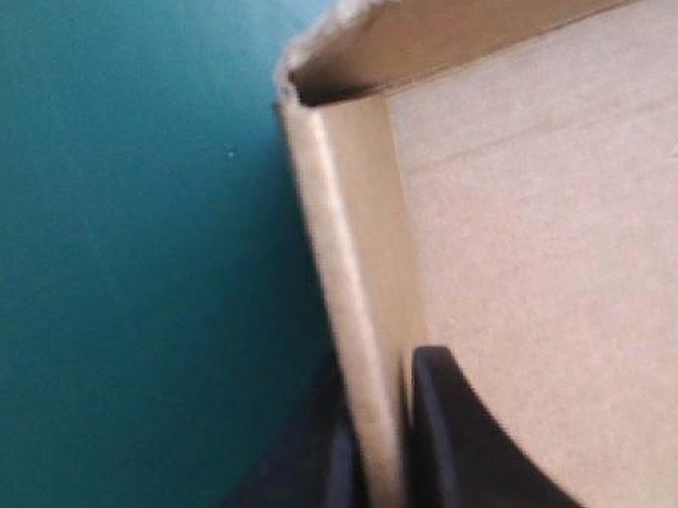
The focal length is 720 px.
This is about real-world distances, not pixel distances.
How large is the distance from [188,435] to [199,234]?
0.051 meters

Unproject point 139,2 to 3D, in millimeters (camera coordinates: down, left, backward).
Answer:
(-57, 45, -166)

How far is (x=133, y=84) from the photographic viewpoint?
0.169 meters

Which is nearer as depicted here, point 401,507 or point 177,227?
point 401,507

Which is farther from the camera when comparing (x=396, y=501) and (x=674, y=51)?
(x=674, y=51)

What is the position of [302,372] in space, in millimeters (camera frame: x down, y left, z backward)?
(30, 9, -184)

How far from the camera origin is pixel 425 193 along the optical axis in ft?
0.521

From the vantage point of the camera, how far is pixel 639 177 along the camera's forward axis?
158 millimetres

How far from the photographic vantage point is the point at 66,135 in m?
0.171

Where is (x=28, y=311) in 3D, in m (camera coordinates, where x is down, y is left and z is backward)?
(0.013, 0.074, -0.180)

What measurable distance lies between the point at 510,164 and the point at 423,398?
0.076 m

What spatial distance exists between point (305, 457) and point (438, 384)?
0.95 inches

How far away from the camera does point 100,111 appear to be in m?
0.170

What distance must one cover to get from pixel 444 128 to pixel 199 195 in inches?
2.39

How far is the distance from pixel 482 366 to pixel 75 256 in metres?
0.099

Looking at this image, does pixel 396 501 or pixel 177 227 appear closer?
pixel 396 501

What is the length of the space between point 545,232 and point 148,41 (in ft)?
0.330

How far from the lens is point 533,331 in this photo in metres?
0.167

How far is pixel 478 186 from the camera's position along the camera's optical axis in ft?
0.520

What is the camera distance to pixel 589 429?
0.570 feet

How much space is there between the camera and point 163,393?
18.5cm
